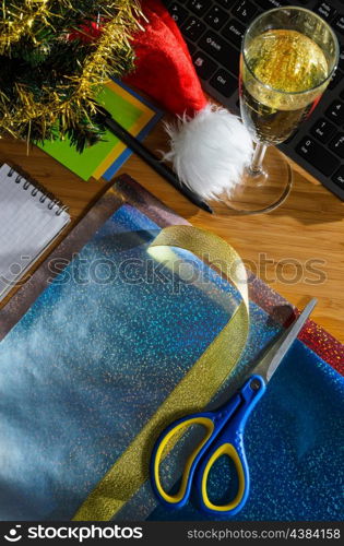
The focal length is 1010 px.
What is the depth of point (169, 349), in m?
0.806
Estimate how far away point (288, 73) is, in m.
0.744
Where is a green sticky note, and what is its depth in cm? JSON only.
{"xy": [109, 142], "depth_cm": 83.5}
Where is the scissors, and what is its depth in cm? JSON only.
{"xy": [223, 431], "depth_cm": 78.0}
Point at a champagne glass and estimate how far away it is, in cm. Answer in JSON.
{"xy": [279, 96], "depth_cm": 71.3}
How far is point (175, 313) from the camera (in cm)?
81.2
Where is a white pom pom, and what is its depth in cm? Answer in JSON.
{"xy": [210, 151], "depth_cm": 80.9}
